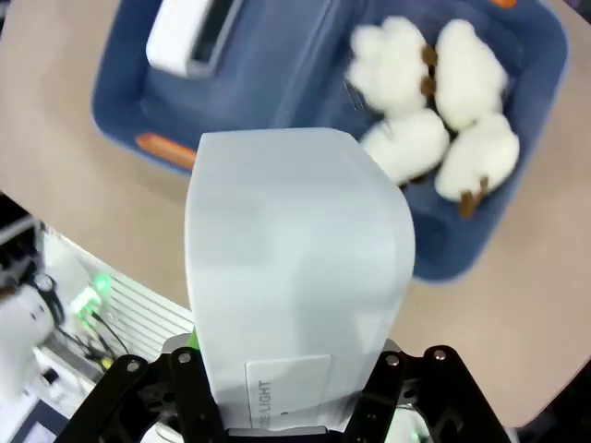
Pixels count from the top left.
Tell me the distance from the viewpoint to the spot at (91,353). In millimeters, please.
773 mm

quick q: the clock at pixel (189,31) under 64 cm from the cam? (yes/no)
yes

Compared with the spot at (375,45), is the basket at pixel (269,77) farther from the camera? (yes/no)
yes

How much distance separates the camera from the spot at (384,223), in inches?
2.6 in

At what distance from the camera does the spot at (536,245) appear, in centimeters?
34.3 cm

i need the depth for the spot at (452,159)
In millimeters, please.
271 mm

